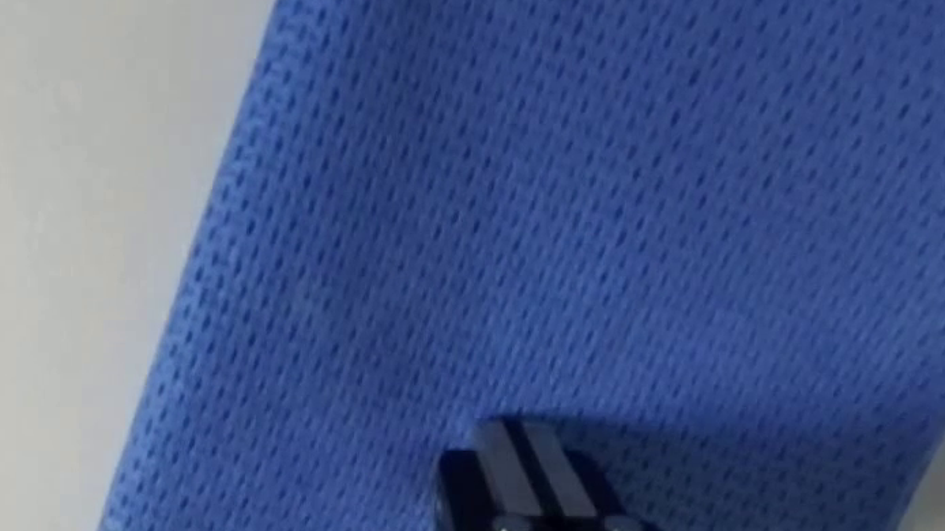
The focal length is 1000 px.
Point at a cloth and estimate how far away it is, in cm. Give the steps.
Pixel: (631, 199)
Opposite edges: (197, 232), (919, 477)
Apparent size = √((919 - 197)² + (477 - 232)²) = 762 px
Physical size ≈ 13.4 cm
Depth = focal length · physical size / apparent size = 1000 · 13.4 / 762 = 17.6 cm
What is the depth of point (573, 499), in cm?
14.2
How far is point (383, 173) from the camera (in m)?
0.162
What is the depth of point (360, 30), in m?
0.156
